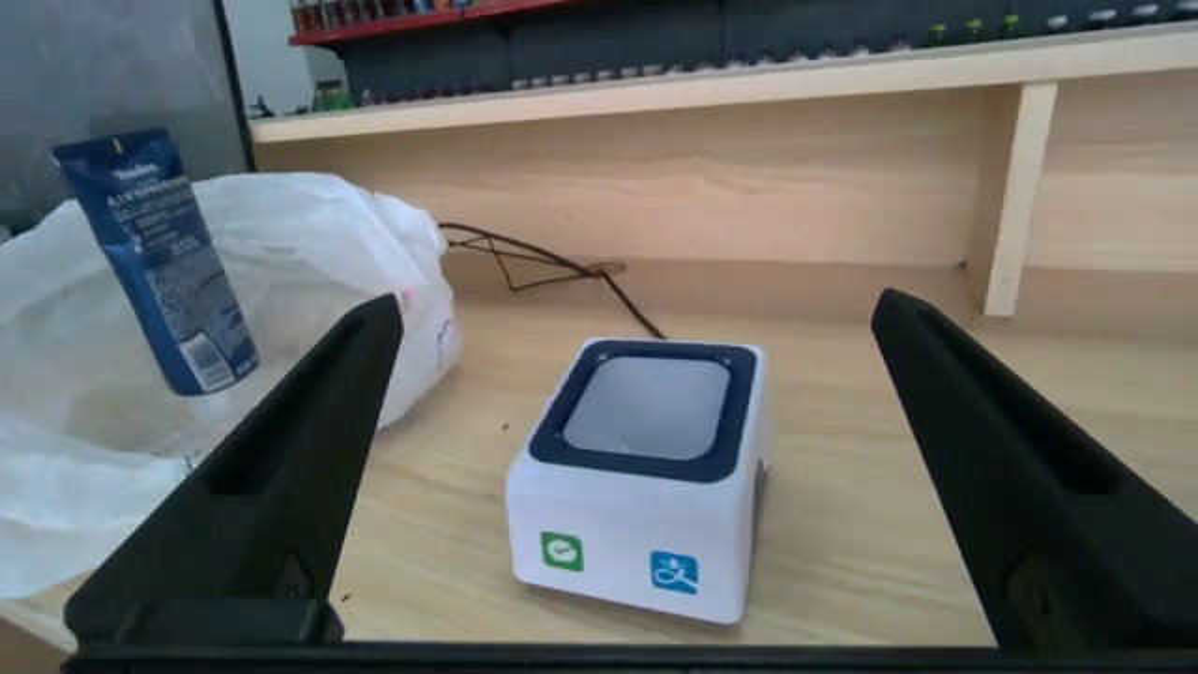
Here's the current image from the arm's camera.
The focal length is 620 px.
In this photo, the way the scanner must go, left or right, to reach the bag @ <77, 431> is left.
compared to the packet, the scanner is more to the right in this shot.
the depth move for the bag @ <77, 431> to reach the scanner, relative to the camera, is closer
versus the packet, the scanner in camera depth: closer
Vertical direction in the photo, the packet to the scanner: down.
